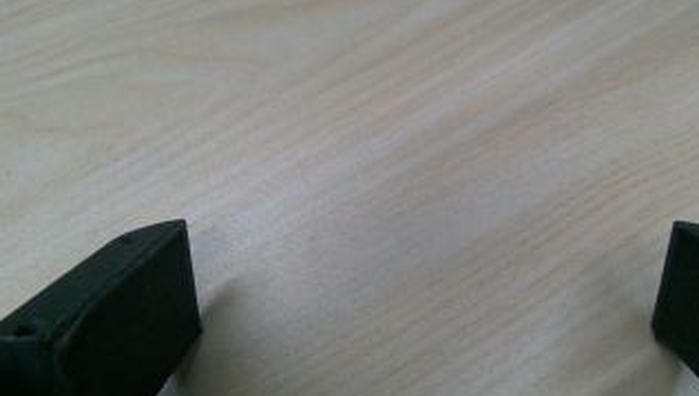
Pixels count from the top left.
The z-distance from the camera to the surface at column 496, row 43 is 0.161 m.
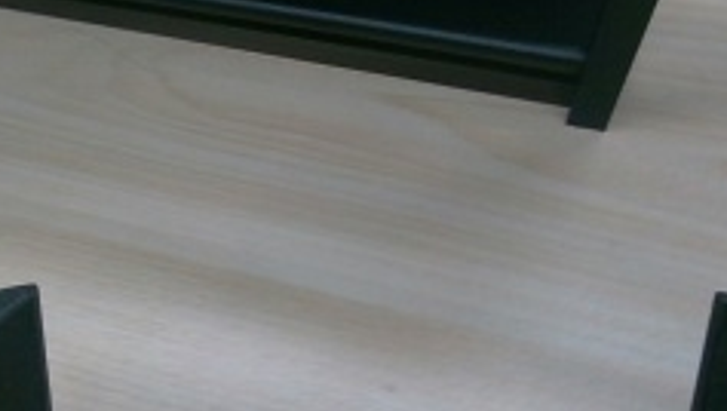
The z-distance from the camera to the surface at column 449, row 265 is 0.197 m.
